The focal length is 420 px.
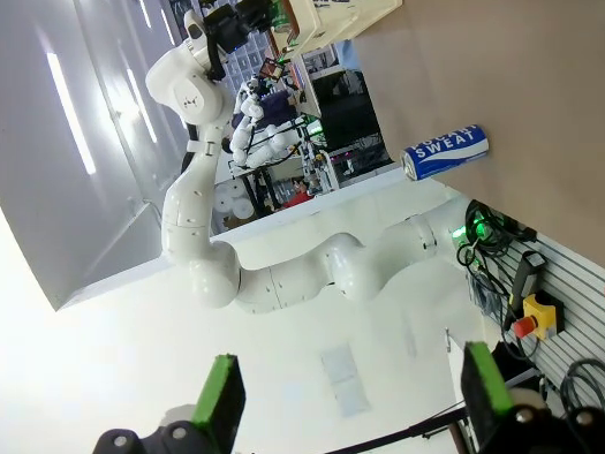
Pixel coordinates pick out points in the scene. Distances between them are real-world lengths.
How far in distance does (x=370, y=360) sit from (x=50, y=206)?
2163 millimetres

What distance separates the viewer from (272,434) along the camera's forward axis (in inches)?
93.58

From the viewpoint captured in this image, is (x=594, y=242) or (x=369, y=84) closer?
(x=594, y=242)

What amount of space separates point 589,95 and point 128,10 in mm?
5624

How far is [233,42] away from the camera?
77.2 cm

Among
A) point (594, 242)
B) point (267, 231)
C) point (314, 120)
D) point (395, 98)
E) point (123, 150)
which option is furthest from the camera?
point (123, 150)

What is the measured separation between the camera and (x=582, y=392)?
0.692 metres

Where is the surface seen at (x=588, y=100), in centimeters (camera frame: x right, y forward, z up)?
(29.0, 34.0, 13.0)

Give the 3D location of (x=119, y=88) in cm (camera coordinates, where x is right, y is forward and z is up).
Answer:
(-195.8, 397.8, 146.9)

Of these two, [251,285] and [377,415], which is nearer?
[251,285]

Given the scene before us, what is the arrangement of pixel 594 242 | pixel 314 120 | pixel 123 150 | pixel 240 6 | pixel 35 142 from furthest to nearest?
pixel 123 150 → pixel 314 120 → pixel 35 142 → pixel 240 6 → pixel 594 242

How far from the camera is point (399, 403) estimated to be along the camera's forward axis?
2.444 m

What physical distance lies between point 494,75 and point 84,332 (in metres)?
2.255

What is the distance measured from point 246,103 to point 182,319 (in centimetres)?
189.7

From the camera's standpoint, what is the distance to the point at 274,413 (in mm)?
2323

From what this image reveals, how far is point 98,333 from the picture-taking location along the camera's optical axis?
6.683 ft

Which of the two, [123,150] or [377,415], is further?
[123,150]

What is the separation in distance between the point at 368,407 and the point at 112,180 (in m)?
2.732

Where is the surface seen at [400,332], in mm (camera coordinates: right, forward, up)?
(552, 2264, -599)

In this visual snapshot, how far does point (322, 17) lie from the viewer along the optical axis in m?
0.652

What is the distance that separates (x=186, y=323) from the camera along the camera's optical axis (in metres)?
2.077

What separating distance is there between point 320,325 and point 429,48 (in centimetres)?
175.2

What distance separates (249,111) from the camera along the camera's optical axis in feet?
10.626
